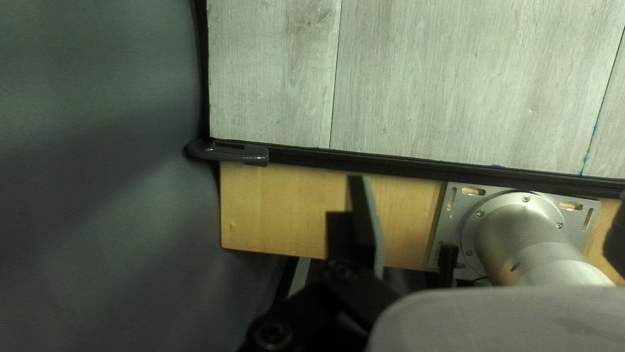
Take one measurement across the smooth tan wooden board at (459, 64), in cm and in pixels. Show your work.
Real size ≈ 30.3 cm
Endpoints: (338, 55), (608, 76)
Size in pixels = √((608 - 338)² + (76 - 55)²) = 271 px
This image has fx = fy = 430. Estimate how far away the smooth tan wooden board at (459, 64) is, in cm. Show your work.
Depth = focal length × real size / size in pixels = 430 × 30.3 / 271 = 48.1 cm
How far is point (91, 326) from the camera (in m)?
0.351
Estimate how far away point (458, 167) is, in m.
0.525
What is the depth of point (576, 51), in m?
0.474
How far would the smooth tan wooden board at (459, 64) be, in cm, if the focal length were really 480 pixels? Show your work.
Depth = focal length × real size / size in pixels = 480 × 30.3 / 271 = 53.7 cm
